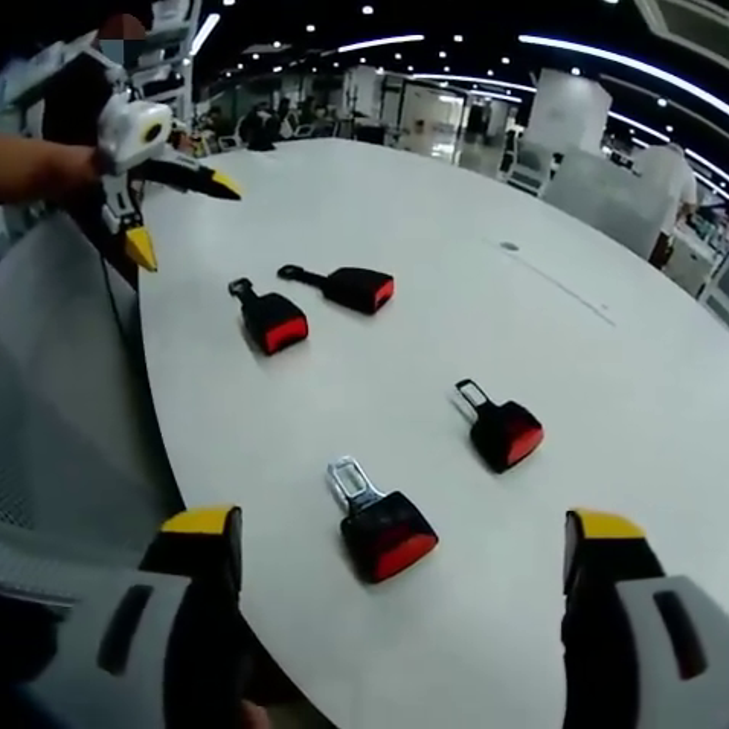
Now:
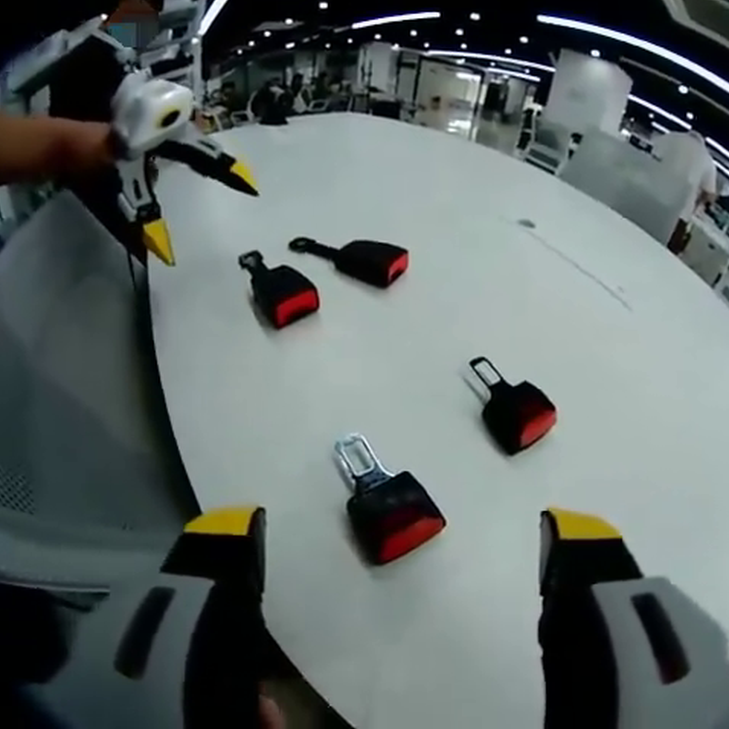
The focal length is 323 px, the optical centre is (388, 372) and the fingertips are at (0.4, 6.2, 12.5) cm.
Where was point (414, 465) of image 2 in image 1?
[404, 486]
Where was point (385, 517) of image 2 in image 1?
[378, 536]
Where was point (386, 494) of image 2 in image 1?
[379, 514]
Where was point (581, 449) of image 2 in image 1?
[569, 463]
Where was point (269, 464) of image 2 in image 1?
[263, 485]
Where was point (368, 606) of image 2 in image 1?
[363, 622]
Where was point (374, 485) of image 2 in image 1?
[366, 506]
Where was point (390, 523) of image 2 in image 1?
[383, 541]
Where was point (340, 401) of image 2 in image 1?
[331, 426]
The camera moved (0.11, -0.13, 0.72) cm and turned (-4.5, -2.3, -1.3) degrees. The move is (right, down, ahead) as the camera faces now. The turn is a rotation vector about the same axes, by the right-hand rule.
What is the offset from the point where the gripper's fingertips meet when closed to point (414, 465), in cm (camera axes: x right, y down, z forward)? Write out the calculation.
Same point in image 1: (404, 486)
Lens distortion: small
With the camera's turn undone = (404, 486) rotated by (4.5, 2.3, 1.3) degrees = (414, 459)
Parallax in y = 459 - 465 = -6 px, too small to triangulate
Estimated depth ≈ 21.9 cm
Right of the camera ≈ 1.8 cm
Down from the camera ≈ 6.5 cm
Offset = (right, down, depth) - fingertips = (1.8, 6.5, 21.9) - (0.4, 6.2, 12.5) = (1.4, 0.3, 9.4) cm
Between the fingers? no
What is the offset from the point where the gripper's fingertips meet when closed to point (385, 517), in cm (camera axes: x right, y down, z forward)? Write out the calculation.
Same point in image 1: (378, 536)
Lens distortion: too large to triangulate
Estimated depth ≈ 17.4 cm
Right of the camera ≈ -0.2 cm
Down from the camera ≈ 8.4 cm
Offset = (right, down, depth) - fingertips = (-0.2, 8.4, 17.4) - (0.4, 6.2, 12.5) = (-0.6, 2.2, 4.9) cm
Between the fingers? no
